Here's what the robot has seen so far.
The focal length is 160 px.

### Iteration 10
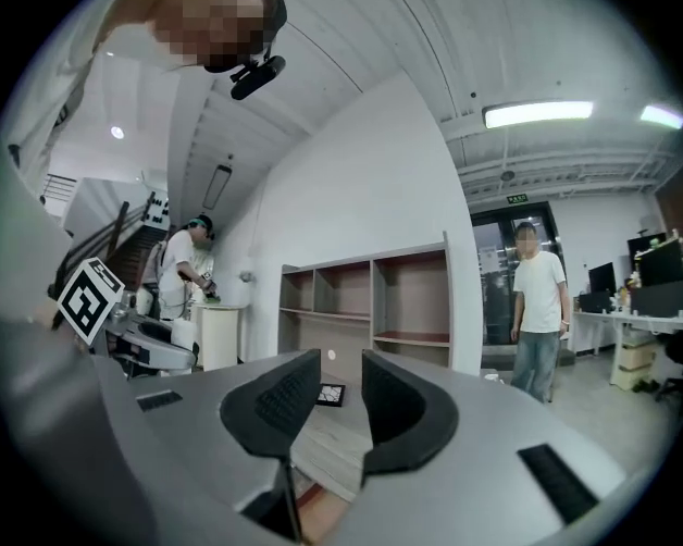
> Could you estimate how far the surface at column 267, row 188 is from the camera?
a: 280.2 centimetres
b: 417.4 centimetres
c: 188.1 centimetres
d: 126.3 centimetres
c: 188.1 centimetres
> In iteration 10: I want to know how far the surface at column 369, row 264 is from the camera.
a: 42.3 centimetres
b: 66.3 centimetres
b: 66.3 centimetres

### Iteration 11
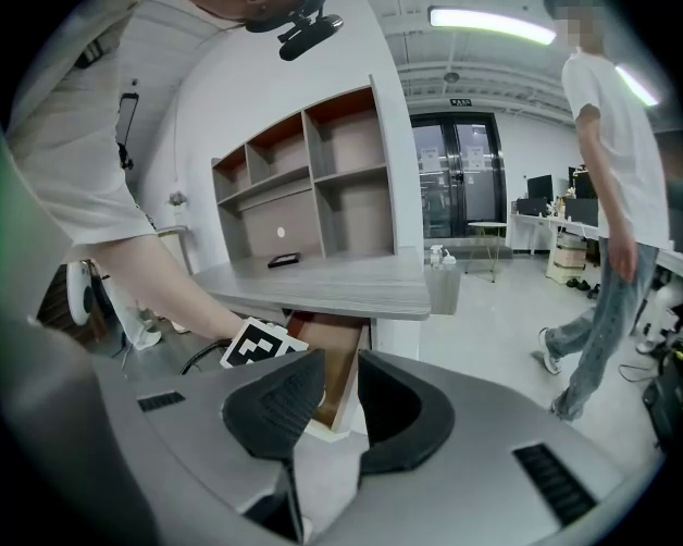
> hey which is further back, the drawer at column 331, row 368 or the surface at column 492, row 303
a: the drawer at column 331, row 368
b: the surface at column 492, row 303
b: the surface at column 492, row 303
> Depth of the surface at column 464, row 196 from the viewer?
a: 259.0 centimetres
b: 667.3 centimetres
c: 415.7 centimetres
a: 259.0 centimetres
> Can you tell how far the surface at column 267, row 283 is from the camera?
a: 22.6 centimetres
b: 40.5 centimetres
b: 40.5 centimetres
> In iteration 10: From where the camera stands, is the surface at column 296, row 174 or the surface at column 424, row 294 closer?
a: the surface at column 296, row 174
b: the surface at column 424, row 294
b: the surface at column 424, row 294
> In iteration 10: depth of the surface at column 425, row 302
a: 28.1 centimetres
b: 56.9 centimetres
b: 56.9 centimetres
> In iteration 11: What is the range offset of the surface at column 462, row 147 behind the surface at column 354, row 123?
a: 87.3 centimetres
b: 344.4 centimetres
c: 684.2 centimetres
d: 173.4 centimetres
d: 173.4 centimetres
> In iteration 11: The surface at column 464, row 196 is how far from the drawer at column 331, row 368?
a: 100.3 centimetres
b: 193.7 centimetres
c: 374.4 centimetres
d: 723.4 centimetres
c: 374.4 centimetres
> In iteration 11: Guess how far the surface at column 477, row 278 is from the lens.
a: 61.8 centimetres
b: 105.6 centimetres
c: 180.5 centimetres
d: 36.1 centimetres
c: 180.5 centimetres
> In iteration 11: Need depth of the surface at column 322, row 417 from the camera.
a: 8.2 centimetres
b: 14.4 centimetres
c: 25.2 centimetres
c: 25.2 centimetres
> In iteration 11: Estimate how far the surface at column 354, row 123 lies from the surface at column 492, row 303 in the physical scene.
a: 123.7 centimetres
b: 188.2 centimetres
b: 188.2 centimetres
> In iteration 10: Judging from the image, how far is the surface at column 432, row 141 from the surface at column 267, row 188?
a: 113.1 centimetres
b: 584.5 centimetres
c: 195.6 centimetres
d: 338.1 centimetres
c: 195.6 centimetres
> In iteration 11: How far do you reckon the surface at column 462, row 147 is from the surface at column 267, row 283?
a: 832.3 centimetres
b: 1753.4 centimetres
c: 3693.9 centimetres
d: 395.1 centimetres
d: 395.1 centimetres
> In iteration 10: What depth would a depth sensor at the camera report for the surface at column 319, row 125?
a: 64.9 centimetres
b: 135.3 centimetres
b: 135.3 centimetres
